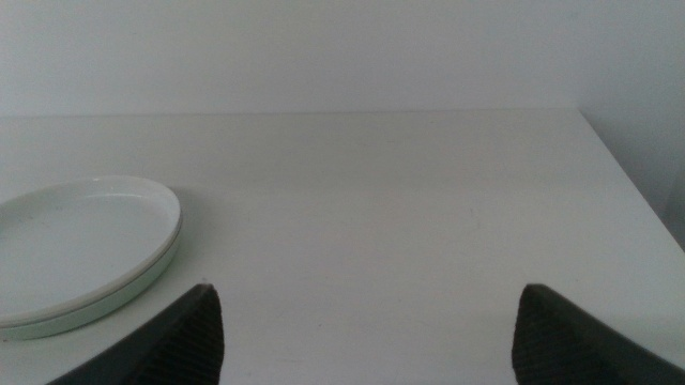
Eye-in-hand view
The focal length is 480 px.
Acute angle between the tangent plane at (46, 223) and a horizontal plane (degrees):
1°
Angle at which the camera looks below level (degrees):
33°
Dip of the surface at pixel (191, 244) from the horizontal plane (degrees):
0°
